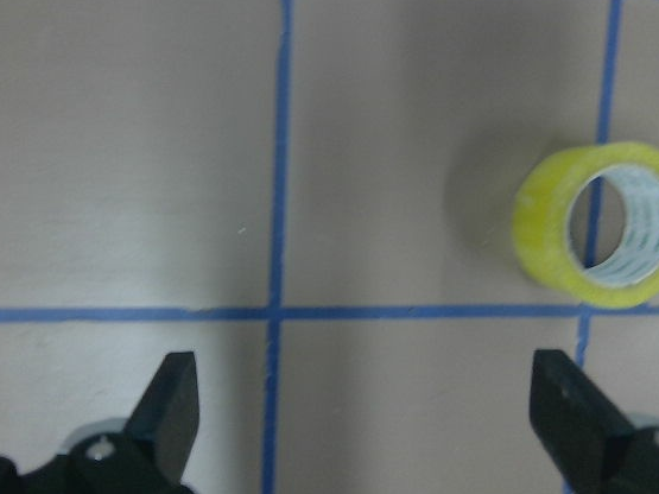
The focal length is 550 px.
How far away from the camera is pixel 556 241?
1.228ft

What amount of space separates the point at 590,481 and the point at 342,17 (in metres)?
0.346

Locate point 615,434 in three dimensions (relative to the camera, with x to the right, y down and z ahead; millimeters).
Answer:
(55, 36, 107)

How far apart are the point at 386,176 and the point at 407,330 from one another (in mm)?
116

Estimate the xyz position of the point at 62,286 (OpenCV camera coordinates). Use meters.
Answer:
(-0.186, 0.028, 0.379)

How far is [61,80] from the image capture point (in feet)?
1.202

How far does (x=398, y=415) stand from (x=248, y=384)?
11.5 cm

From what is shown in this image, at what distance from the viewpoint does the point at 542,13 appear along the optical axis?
0.403 metres

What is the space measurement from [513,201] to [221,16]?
250mm

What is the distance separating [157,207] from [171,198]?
11 mm

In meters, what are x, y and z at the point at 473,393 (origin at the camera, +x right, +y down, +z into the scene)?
(0.109, 0.111, 0.423)

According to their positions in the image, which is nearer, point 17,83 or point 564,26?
point 17,83

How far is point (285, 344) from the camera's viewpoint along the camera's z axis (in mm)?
402

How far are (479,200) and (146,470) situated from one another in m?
0.356

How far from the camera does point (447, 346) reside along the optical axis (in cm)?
41.8

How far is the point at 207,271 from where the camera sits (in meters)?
0.390

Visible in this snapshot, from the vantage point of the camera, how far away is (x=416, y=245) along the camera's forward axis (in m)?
0.408

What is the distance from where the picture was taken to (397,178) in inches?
15.79

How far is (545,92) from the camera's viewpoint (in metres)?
0.409

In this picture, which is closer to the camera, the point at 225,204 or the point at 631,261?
the point at 225,204

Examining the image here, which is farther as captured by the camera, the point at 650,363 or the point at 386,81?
the point at 650,363

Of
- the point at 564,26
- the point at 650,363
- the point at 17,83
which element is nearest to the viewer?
the point at 17,83

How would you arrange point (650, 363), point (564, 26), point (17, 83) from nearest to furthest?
point (17, 83)
point (564, 26)
point (650, 363)
